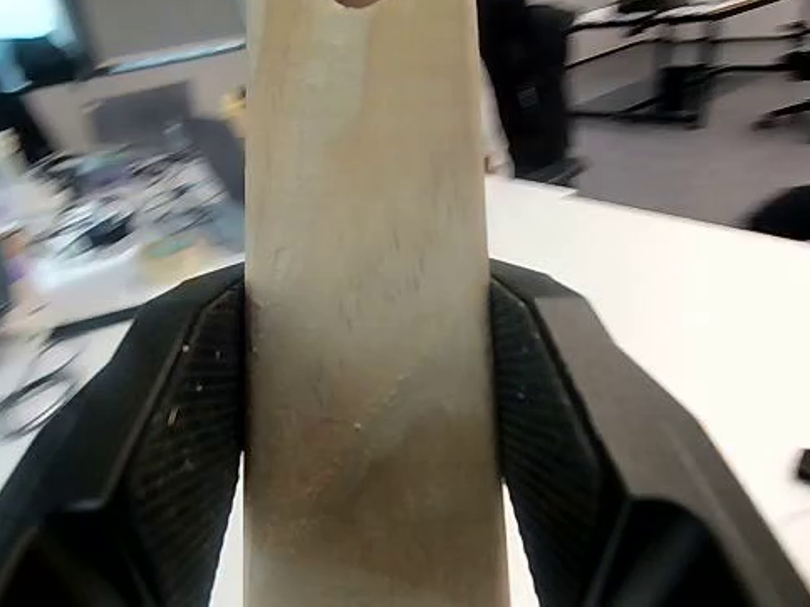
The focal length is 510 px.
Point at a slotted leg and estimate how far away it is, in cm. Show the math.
Pixel: (366, 138)
Opposite edges: (247, 204), (483, 204)
Span in the image = 483 - 247 = 236 px
Physical span ≈ 3.8 cm
Distance = focal length * physical span / span in the image = 510 * 3.8 / 236 = 8.2 cm
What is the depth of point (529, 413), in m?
0.07
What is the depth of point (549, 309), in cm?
7.0
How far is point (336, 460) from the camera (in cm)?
7.6
